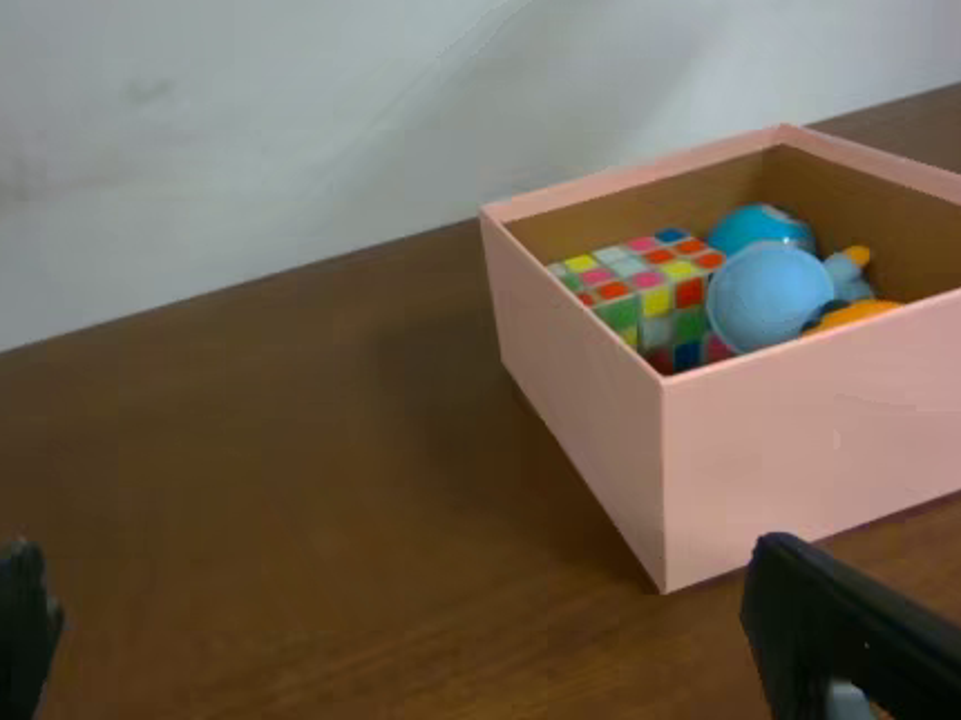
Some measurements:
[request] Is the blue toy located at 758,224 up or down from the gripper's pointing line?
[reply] Down
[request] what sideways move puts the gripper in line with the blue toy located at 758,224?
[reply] 19.0 cm to the right
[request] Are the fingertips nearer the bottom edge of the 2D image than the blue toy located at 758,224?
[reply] Yes
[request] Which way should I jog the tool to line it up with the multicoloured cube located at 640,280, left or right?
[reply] Right
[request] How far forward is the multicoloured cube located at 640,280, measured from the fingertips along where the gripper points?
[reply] 27.6 cm
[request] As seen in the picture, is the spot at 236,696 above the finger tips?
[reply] No
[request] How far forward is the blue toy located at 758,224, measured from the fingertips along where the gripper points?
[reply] 30.0 cm
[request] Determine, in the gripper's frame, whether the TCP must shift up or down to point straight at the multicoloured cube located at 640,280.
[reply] Down
